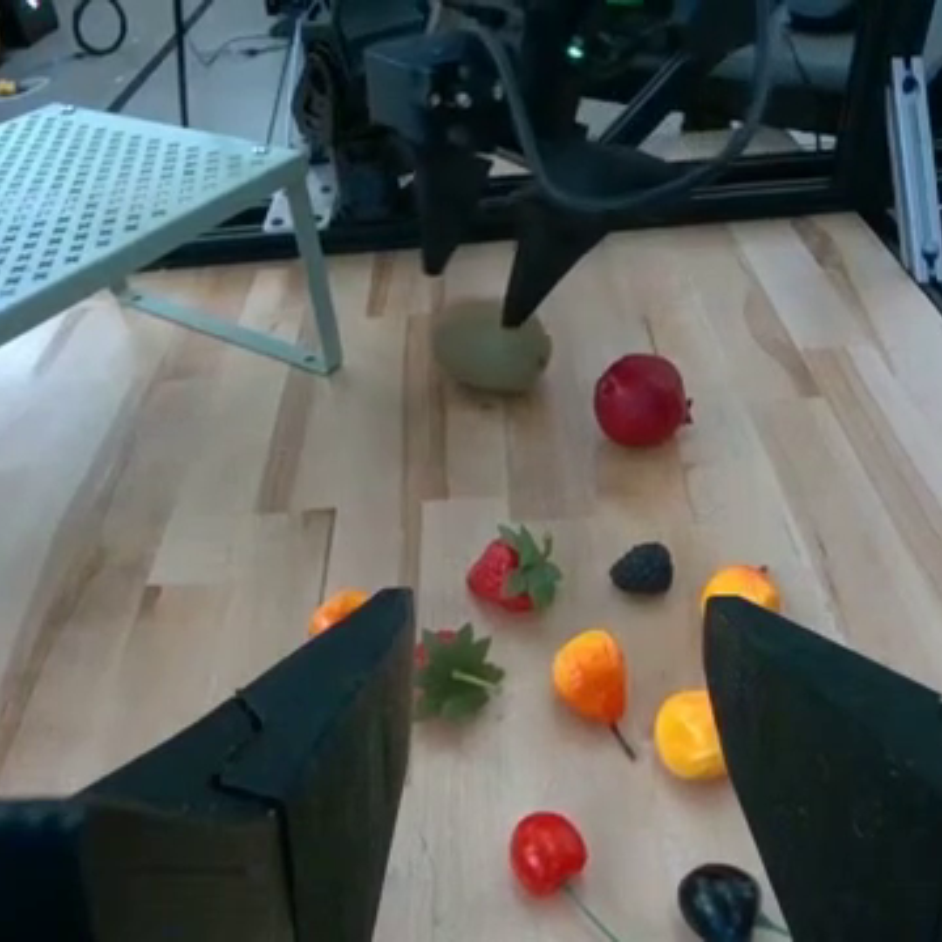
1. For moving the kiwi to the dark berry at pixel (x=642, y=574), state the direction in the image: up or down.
down
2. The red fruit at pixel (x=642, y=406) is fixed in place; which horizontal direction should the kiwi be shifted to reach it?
right
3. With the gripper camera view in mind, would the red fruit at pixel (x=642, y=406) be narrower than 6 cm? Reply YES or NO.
YES
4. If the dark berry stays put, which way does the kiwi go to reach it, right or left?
right
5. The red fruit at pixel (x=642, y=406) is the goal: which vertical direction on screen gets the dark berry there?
up
